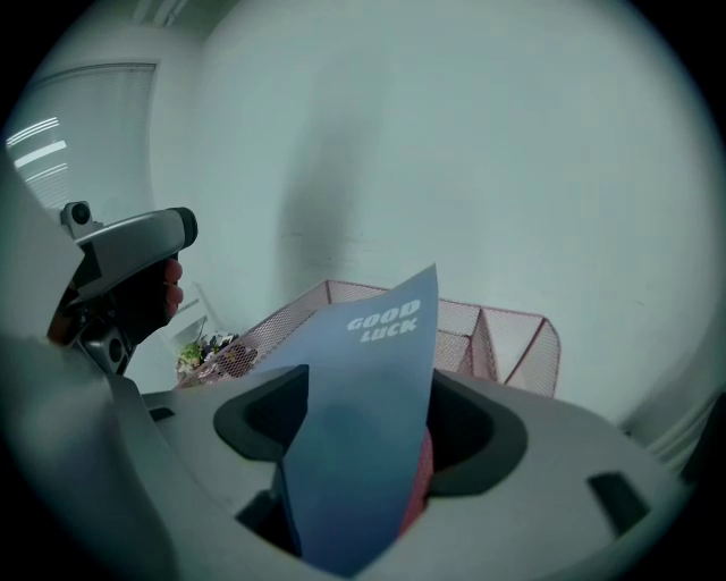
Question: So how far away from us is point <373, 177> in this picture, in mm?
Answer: 328

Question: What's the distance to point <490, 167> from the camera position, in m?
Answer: 0.236

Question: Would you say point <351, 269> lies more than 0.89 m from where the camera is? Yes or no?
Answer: No.

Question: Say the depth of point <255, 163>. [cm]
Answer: 41.7

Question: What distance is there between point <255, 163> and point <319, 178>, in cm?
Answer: 26.3

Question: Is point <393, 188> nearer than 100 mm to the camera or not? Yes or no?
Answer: No.

